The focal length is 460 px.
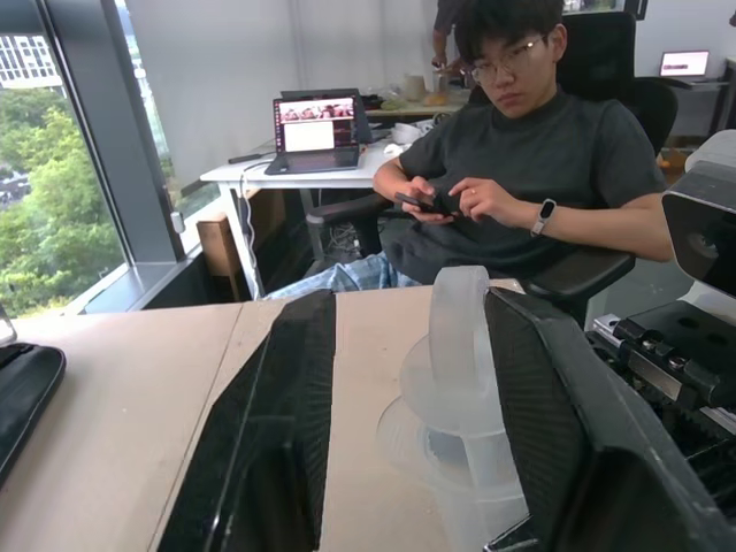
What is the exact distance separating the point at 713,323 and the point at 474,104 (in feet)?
3.346

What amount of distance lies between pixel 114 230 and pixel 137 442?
125.1 cm

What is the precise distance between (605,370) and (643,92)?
108.4 centimetres

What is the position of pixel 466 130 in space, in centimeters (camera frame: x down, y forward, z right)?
(-33.5, 102.5, 21.4)

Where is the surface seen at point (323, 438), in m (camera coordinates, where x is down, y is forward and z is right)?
(0.027, 0.075, -0.008)

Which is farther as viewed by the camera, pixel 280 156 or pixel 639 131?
pixel 280 156

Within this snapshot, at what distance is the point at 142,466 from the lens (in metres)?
0.375

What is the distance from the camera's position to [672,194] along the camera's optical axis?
13.2 cm

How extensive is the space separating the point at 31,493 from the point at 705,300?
1.528 ft

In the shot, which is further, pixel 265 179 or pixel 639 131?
pixel 265 179

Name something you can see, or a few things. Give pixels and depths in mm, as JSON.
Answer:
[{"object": "seated person", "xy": [518, 148], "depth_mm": 931}]

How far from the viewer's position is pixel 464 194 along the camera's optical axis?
865 mm

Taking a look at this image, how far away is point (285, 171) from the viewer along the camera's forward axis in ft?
4.487

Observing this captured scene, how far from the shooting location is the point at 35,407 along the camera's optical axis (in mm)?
418

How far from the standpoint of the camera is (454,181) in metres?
1.016

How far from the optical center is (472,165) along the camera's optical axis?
3.254 ft

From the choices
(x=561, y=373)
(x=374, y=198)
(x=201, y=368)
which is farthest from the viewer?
(x=374, y=198)

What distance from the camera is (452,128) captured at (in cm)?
106.1
